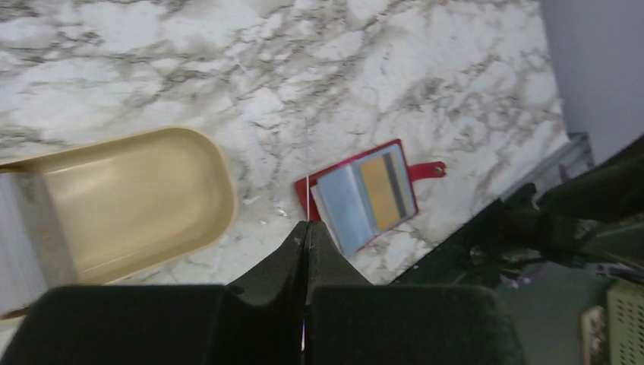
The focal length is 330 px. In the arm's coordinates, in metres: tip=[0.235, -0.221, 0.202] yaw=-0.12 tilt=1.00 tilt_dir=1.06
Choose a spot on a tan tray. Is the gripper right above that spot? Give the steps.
Tan tray: at (141, 189)
Where the gripper would land: (212, 208)
Gap right in the image ≈ -0.059 m
Gap up in the image ≈ 0.017 m
Image right, in the arm's axes = (cos(yaw), sin(yaw)) = (cos(-0.12), sin(-0.12)) = (0.993, -0.120)
Image up, in the arm's axes = (-sin(yaw), cos(yaw)) = (0.120, 0.993)
Move = gap right × image right + gap up × image up = -0.059 × (0.993, -0.120) + 0.017 × (0.120, 0.993) = (-0.057, 0.024) m
Goal = tip + move = (0.235, -0.221) + (-0.057, 0.024) = (0.178, -0.197) m
Distance to move = √((-0.057)² + 0.024²) = 0.062 m
Lined up (within 0.02 m)? 0.062 ≥ 0.02, so no
